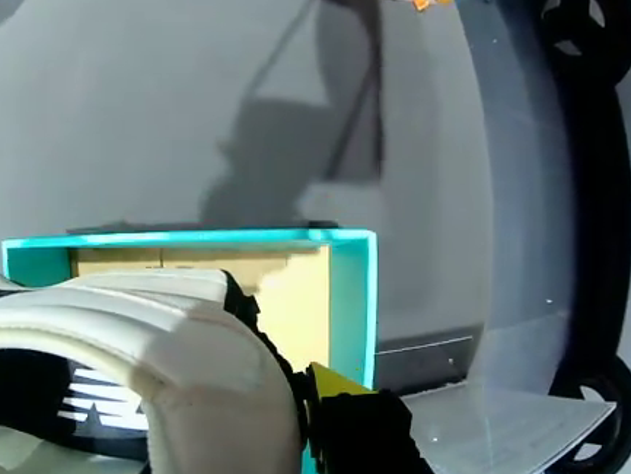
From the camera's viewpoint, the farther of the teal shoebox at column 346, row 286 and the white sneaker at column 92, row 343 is the teal shoebox.
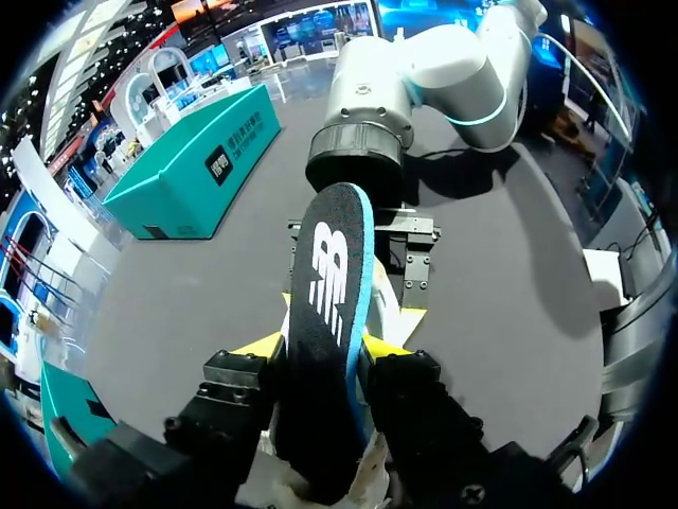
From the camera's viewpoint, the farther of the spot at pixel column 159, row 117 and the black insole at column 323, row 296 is the spot at pixel column 159, row 117.
